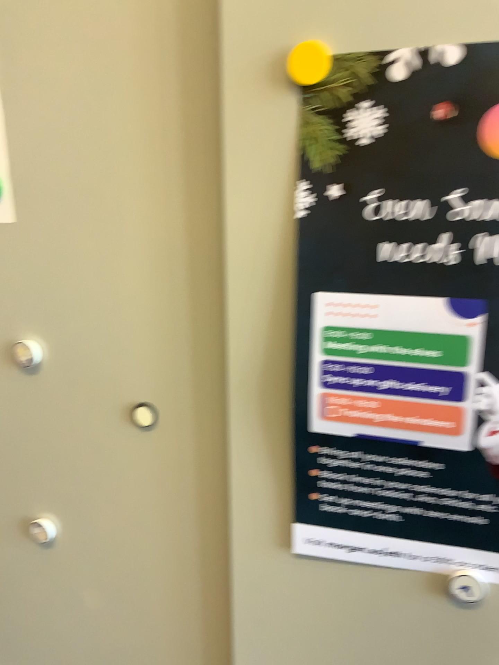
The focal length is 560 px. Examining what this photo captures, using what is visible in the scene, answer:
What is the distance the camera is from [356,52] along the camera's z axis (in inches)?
15.9

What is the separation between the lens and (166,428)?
0.57 m

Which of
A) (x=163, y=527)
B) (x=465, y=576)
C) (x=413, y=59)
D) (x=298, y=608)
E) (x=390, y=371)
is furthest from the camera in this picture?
(x=163, y=527)

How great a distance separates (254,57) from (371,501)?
378mm

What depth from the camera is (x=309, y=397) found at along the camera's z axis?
474 millimetres

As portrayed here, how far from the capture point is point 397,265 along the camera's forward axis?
424mm

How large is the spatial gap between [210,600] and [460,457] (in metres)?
0.32

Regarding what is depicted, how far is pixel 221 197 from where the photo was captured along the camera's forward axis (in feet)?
1.56

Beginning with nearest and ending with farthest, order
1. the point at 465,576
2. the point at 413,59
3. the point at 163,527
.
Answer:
the point at 413,59
the point at 465,576
the point at 163,527

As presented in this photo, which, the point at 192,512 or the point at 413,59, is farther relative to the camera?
the point at 192,512

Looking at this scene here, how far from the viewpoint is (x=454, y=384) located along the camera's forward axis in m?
0.43

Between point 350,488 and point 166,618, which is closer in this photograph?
point 350,488

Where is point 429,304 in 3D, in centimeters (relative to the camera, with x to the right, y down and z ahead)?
(14, -2, 42)

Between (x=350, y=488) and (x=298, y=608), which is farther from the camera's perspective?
(x=298, y=608)

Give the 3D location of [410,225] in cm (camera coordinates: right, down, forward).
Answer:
(12, -7, 41)

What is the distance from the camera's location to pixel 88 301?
0.55 metres

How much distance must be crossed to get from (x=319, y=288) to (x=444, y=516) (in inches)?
8.6

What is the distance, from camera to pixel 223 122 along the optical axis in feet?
1.47

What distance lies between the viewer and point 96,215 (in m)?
0.53

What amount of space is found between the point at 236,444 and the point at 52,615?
38cm

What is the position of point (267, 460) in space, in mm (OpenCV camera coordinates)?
(17, 122, 505)

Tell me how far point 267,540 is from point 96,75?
46cm

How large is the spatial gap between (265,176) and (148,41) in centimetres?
15
